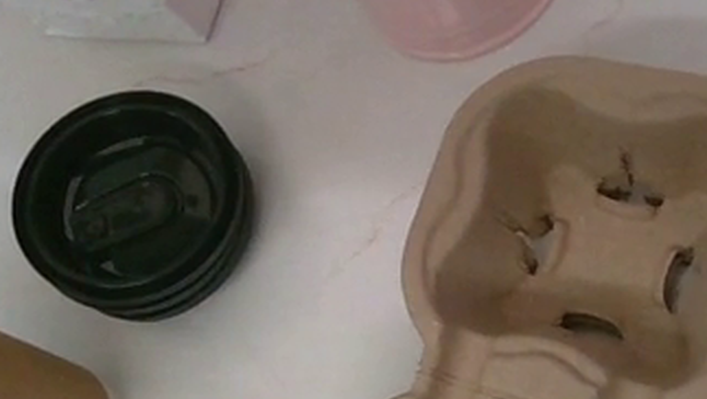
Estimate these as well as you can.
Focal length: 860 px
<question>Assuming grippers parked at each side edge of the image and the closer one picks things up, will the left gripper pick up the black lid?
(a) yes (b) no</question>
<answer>a</answer>
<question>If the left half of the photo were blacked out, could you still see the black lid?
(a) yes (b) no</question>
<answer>b</answer>
